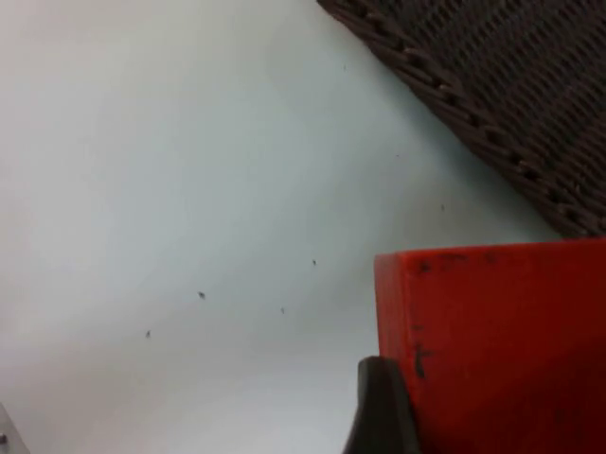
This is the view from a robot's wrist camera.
Distance (the surface at (x=592, y=198), the surface at (x=409, y=349)) (cm) ... 24.3
range to the surface at (x=36, y=136) (cm) ... 32.9
the surface at (x=448, y=178) ↔ the surface at (x=527, y=29) distance (cm) ... 9.4
the surface at (x=527, y=29) distance from viewpoint (cm) ... 32.2
real distance the surface at (x=395, y=68) to the surface at (x=36, y=136) (cm) ... 20.4
measured depth of the surface at (x=409, y=349) (cm) ... 10.1
the surface at (x=448, y=178) distance from viewpoint (cm) ... 31.9
camera-to-surface at (x=592, y=198) distance (cm) ... 30.2
